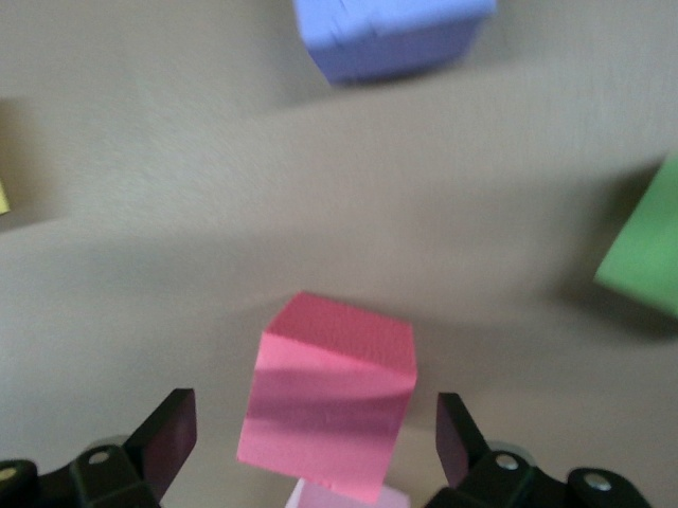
Q: Say whether the spot at pixel <262, 183> is located less than 90 millimeters from the camera that shot this.
Options: Yes | No
A: No
Q: Find the real distance, not the image one, between the spot at pixel <451, 316> and the spot at pixel <156, 302>.
Options: 542 millimeters | 159 millimeters | 86 millimeters | 293 millimeters
A: 159 millimeters
Q: What's the distance to the spot at pixel <271, 282> from the camera position?
Options: 110 millimeters | 419 millimeters | 819 millimeters | 214 millimeters
A: 214 millimeters
Q: Report the depth value at the spot at pixel <156, 302>.
Options: 371 millimeters | 226 millimeters
A: 226 millimeters
